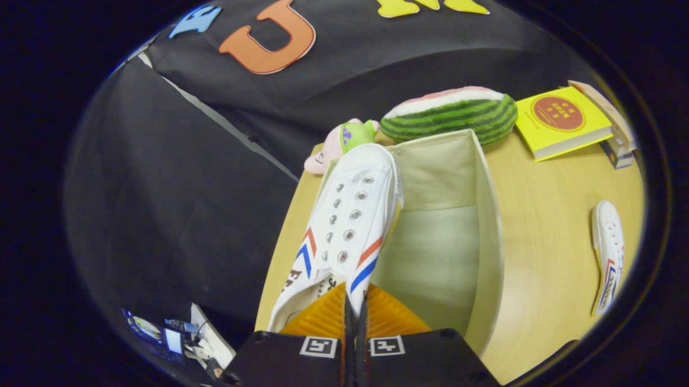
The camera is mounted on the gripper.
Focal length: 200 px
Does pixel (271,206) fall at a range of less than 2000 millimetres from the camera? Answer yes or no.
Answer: yes
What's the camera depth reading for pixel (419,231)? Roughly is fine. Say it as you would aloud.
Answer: two hundred seventy-eight millimetres
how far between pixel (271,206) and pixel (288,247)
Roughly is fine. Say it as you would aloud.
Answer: five hundred millimetres
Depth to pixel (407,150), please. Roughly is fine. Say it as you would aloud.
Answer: two hundred seventeen millimetres
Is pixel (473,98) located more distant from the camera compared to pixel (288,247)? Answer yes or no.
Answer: no
